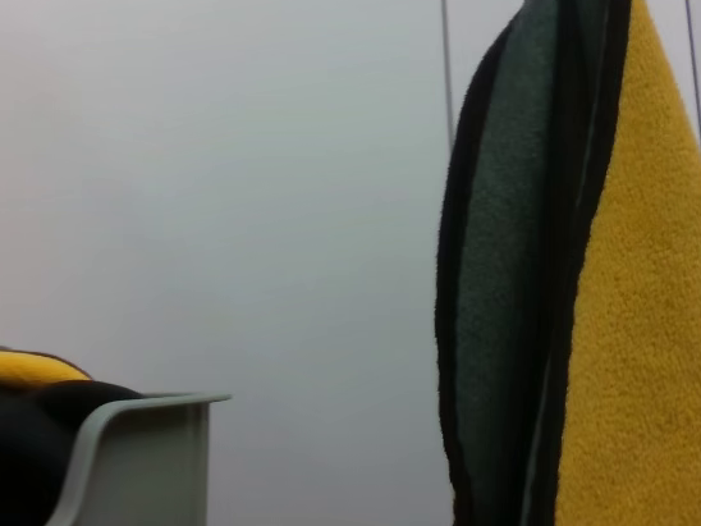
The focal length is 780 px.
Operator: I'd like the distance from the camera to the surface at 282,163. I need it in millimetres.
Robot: Close to 513 millimetres.
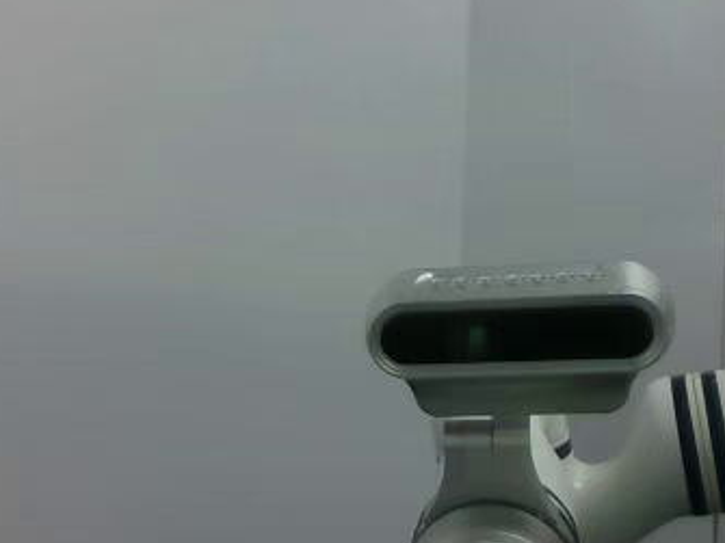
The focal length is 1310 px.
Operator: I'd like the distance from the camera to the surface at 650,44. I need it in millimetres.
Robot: Close to 1276 millimetres.
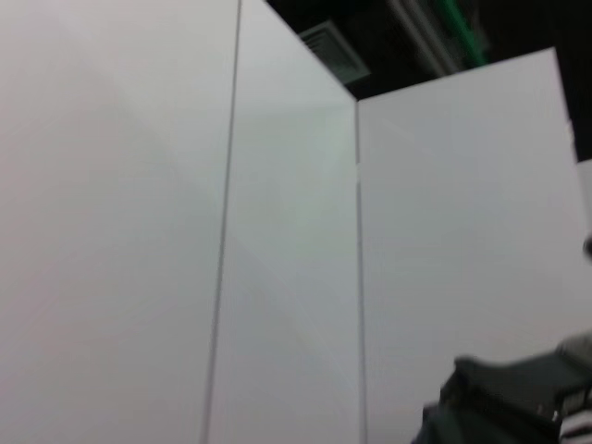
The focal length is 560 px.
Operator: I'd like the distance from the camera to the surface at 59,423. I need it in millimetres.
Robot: Close to 488 millimetres.
